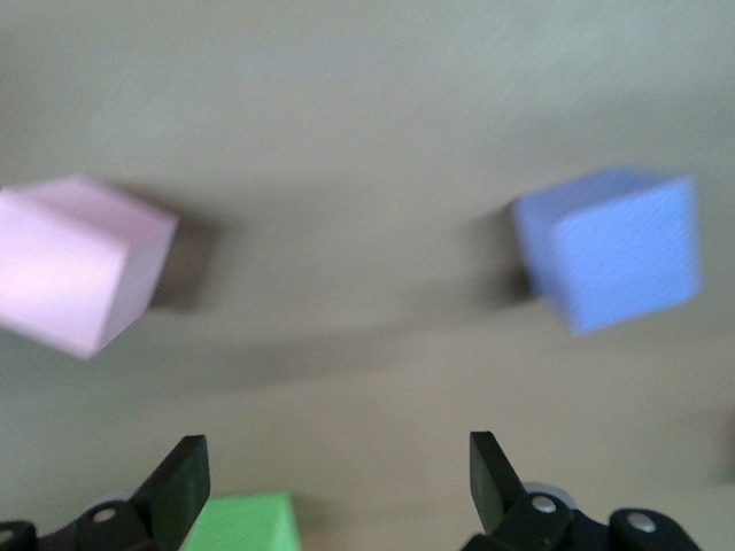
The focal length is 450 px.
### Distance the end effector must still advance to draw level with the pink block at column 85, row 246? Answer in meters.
0.048m

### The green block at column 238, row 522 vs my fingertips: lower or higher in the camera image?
lower

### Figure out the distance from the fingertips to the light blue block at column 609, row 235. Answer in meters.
0.146m

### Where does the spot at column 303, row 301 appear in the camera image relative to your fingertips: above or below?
above

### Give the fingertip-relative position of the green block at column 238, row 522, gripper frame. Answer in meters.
left 0.079m, down 0.125m, forward 0.127m

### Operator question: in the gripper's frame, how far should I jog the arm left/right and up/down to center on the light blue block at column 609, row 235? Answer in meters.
right 0.119m, up 0.074m

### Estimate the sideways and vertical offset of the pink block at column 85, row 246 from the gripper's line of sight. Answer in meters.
left 0.119m, up 0.069m

